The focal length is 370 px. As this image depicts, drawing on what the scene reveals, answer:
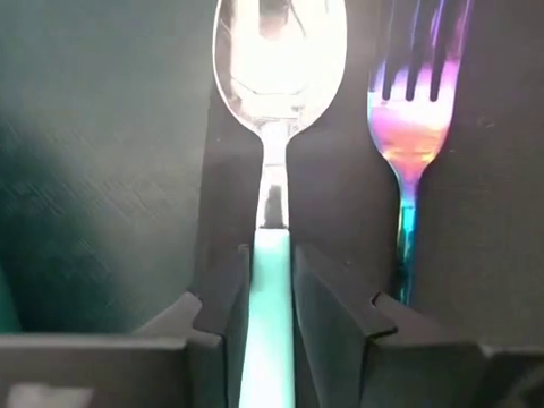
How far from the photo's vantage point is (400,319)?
65 mm

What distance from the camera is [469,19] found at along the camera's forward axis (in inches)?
4.19

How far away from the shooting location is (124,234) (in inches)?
4.84

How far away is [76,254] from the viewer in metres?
0.125

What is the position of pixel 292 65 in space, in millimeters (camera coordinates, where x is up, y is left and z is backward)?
(41, -6, -108)

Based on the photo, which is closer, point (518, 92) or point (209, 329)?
point (209, 329)

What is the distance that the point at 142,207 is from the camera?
12.2 cm

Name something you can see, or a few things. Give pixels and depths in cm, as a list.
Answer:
- black napkin [491,170]: 10.7 cm
- rainbow fork [410,113]: 10.9 cm
- spoon [277,51]: 10.7 cm

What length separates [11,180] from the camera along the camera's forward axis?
0.413 ft

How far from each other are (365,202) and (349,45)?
4.7 cm

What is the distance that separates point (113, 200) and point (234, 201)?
0.141 ft

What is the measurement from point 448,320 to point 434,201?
3.5cm

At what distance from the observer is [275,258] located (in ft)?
0.348

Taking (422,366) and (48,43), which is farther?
(48,43)

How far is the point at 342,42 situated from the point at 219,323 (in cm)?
8.8

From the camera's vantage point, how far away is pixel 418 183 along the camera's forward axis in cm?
10.9

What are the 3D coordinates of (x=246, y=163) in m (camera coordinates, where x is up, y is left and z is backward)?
(0.013, 0.009, -0.118)

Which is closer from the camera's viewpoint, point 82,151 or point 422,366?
point 422,366
